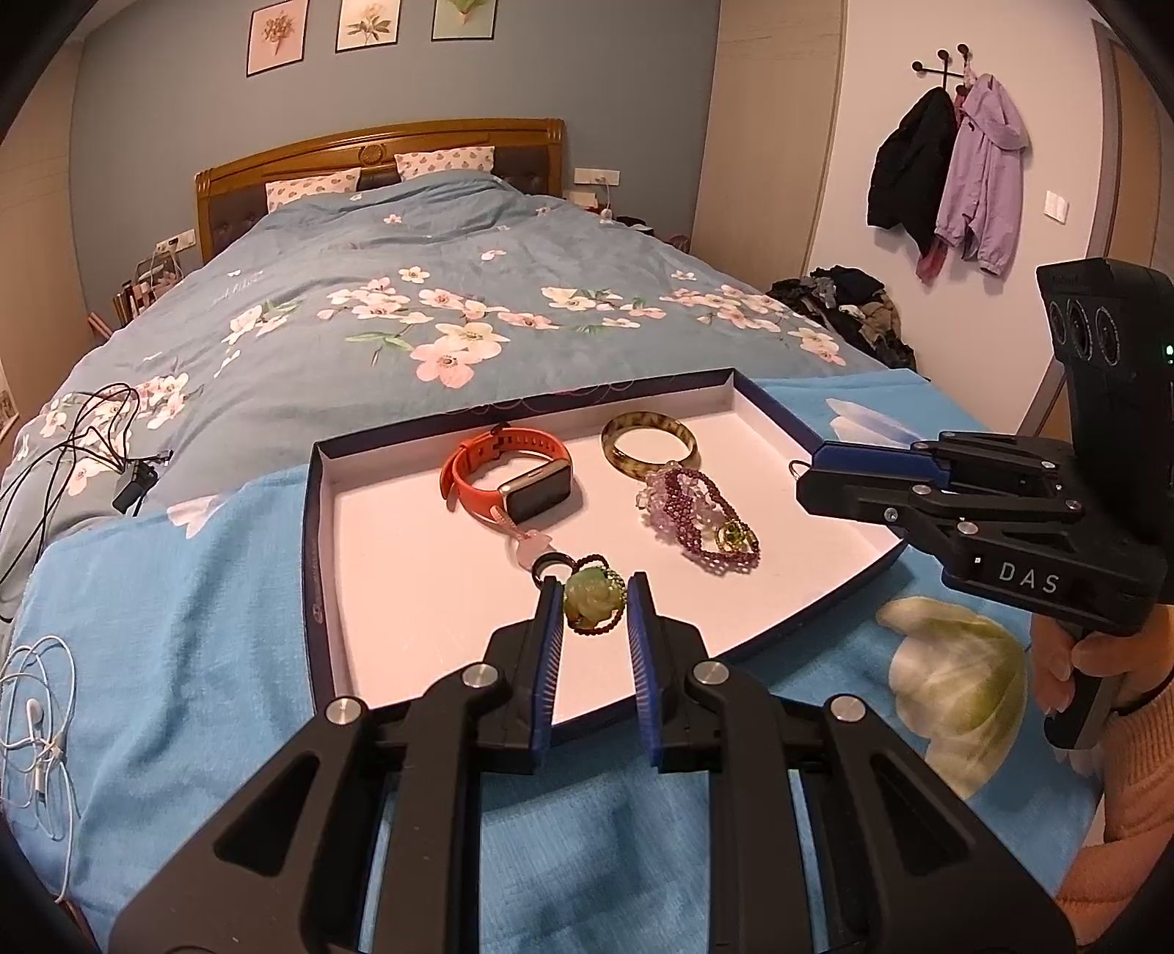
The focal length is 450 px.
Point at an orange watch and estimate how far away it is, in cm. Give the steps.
Location: (540, 488)
Endpoints: (444, 467), (571, 483)
Span in pixels = √((571 − 444)² + (483 − 467)²) = 128 px
Actual span ≈ 7.0 cm
Depth = focal length × actual span / span in pixels = 450 × 7.0 / 128 = 24.6 cm
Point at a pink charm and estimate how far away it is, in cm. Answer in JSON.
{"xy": [532, 544], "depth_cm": 21.4}
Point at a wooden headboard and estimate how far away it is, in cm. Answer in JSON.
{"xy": [532, 140], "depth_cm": 168.7}
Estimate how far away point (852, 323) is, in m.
1.348
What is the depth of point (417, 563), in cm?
20.6
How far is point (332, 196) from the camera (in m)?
1.342
